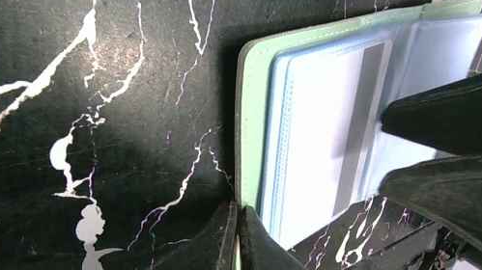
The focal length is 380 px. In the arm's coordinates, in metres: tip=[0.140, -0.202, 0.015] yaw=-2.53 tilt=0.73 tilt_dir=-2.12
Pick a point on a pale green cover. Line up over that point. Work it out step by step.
Pale green cover: at (259, 53)
Going straight down, the gripper lands at: (232, 207)
Offset right in the image ≈ 0.006 m
Offset up in the image ≈ 0.063 m
Image right, in the arm's axes = (cos(yaw), sin(yaw)) = (cos(-2.53), sin(-2.53)) = (-0.819, -0.574)
Image up, in the arm's axes = (-sin(yaw), cos(yaw)) = (0.574, -0.819)
Move = offset right × image right + offset up × image up = 0.006 × (-0.819, -0.574) + 0.063 × (0.574, -0.819) = (0.031, -0.055) m
Goal = tip + move = (0.140, -0.202) + (0.031, -0.055) = (0.171, -0.257) m
Distance to move = √(0.031² + (-0.055)²) = 0.063 m
Lined up before the move (within 0.02 m)? 0.063 ≥ 0.02, so no
